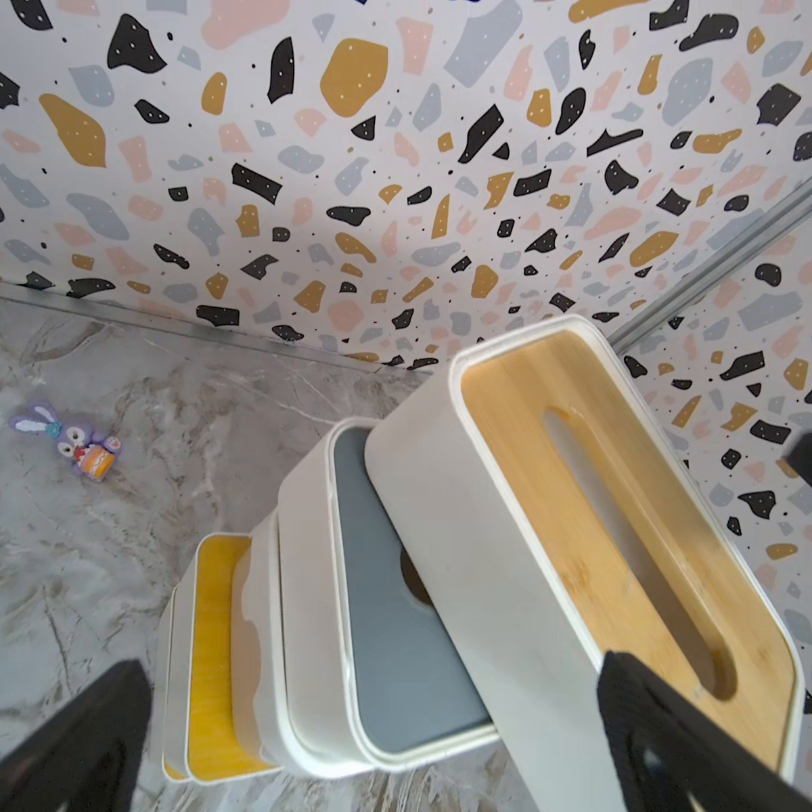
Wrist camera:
What's the straight-line gap from fingertip to the small toy seen at (85,446)? Use a full sentence. The small toy seen at (85,446) sits 449 mm from the gripper's fingertips.
